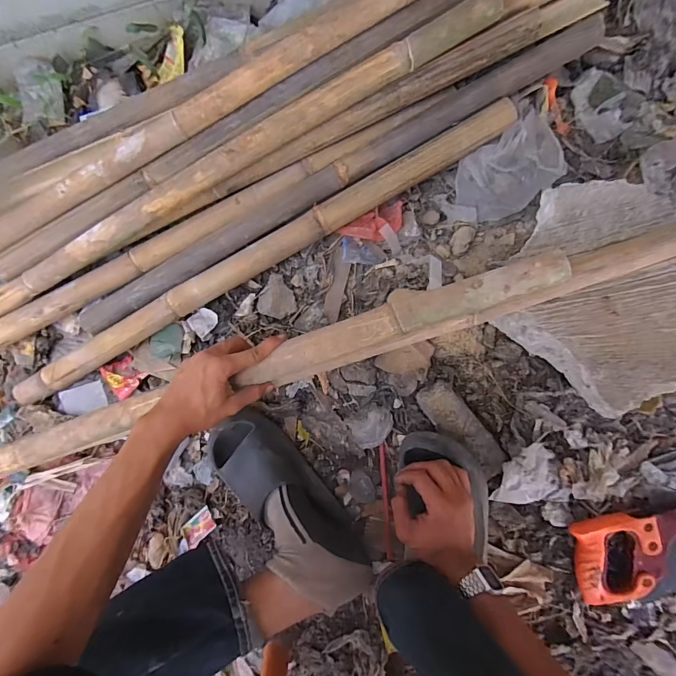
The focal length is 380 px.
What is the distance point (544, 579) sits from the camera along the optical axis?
542mm

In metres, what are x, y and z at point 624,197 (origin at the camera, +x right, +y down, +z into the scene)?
(0.371, -0.182, 0.501)

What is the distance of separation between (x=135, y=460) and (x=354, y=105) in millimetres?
546

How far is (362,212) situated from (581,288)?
0.32m

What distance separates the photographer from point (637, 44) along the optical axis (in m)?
0.57

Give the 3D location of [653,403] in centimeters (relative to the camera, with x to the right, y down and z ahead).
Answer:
(44.1, 9.1, 54.0)

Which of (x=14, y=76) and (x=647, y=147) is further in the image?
(x=14, y=76)

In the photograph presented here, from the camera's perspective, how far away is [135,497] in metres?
0.37

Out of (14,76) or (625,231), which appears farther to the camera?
(14,76)

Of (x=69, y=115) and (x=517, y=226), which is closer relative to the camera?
(x=517, y=226)

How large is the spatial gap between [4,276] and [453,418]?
0.76 m

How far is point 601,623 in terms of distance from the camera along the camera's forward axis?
21.79 inches

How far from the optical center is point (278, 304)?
0.64 metres

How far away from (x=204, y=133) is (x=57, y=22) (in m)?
0.38

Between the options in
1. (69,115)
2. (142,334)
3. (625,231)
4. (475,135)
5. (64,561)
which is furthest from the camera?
(69,115)

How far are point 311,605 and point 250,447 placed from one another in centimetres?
21.7

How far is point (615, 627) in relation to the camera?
549 mm

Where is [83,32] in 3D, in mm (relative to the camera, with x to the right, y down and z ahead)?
(-454, -546, 666)

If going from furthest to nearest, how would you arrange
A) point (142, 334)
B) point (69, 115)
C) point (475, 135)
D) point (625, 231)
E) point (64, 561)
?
1. point (69, 115)
2. point (142, 334)
3. point (475, 135)
4. point (625, 231)
5. point (64, 561)

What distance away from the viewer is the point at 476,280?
0.44m

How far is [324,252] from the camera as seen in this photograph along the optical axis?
64.5cm

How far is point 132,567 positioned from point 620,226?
903 mm

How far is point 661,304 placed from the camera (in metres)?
0.49
